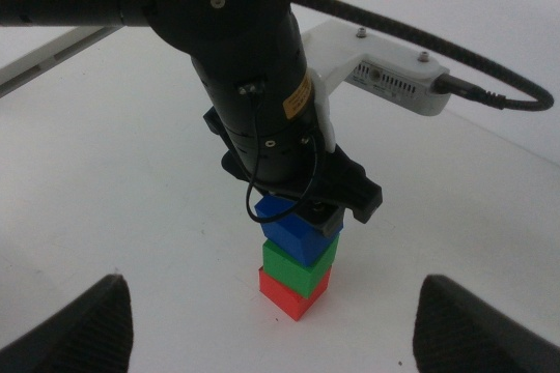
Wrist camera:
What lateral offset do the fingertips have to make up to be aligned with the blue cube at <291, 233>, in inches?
1.0 inches right
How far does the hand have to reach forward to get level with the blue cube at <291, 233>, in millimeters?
221 millimeters
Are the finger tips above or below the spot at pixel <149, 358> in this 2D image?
above
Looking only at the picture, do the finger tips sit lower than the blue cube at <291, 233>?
yes
